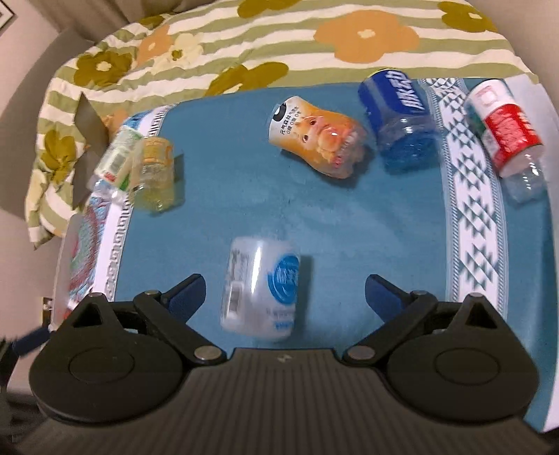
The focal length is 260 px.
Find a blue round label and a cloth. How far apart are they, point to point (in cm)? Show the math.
Blue round label: pixel (284, 279), depth ≈ 18.9 cm
Cloth: pixel (227, 209), depth ≈ 28.2 cm
Difference in the image plane ≈ 8.2 cm
Depth difference = 28.2 - 18.9 = 9.3 cm
Total distance = sqrt(difference in the image plane^2 + depth difference^2) = sqrt(8.2^2 + 9.3^2) = 12.4 cm
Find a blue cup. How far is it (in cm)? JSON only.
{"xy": [398, 116], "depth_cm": 19.5}
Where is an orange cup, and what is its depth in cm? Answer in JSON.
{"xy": [318, 138], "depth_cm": 21.5}
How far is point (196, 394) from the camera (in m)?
0.042
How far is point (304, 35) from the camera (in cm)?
61.7
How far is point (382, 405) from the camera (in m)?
0.038
